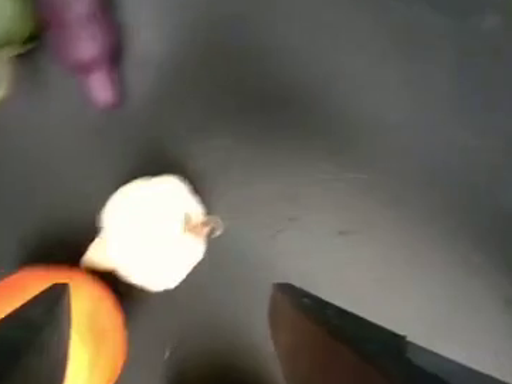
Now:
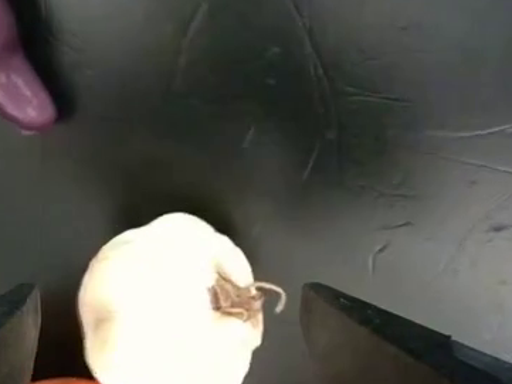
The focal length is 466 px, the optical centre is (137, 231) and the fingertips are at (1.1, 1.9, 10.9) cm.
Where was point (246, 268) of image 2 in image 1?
[202, 210]
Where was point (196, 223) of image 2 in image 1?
[182, 182]
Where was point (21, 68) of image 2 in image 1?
[108, 71]
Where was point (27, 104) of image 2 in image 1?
[106, 92]
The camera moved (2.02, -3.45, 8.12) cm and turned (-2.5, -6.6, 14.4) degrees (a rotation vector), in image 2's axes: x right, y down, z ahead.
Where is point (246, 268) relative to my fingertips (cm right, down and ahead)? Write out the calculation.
Same point in image 1: (202, 210)
Lens distortion: small
Without the rotation = (202, 210) rotated by (2.5, 6.6, -14.4) degrees = (248, 166)
Disparity in y = 166 - 268 = -102 px
Pixels from centre = 166 - 231 = -65 px
Depth = (focal length * move down - pixels from centre * move ahead) / disparity = (466 * (-3.45) - (-65) * 8.12) / (-102) = (-1607.7 - (-527.8)) / (-102) = -1079.9 / (-102) = 10.6 cm
Right of the camera = (x - centre x) * depth / focal length = (246 - 137) * 10.6 / 466 = 2.5 cm
Down from the camera = (y - centre y) * depth / focal length = (268 - 231) * 10.6 / 466 = 0.8 cm
From the fingertips = (right, down, depth) - fingertips = (2.5, 0.8, 10.6) - (1.1, 1.9, 10.9) = (1.4, -1.1, -0.3) cm
If I closed now, would that point be between the fingertips? maybe
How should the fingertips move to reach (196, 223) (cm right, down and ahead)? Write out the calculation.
Same point in image 1: (182, 182)
Lens distortion: small
Without the rotation = (182, 182) rotated by (2.5, 6.6, -14.4) degrees = (220, 144)
Disparity in y = 144 - 223 = -79 px
Pixels from centre = 144 - 231 = -87 px
Depth = (focal length * move down - pixels from centre * move ahead) / disparity = (466 * (-3.45) - (-87) * 8.12) / (-79) = (-1607.7 - (-706.44)) / (-79) = -901.26 / (-79) = 11.4 cm
Right of the camera = (x - centre x) * depth / focal length = (196 - 137) * 11.4 / 466 = 1.4 cm
Down from the camera = (y - centre y) * depth / focal length = (223 - 231) * 11.4 / 466 = -0.2 cm
From the fingertips = (right, down, depth) - fingertips = (1.4, -0.2, 11.4) - (1.1, 1.9, 10.9) = (0.3, -2.1, 0.5) cm
If I closed now, would that point be between the fingertips? maybe
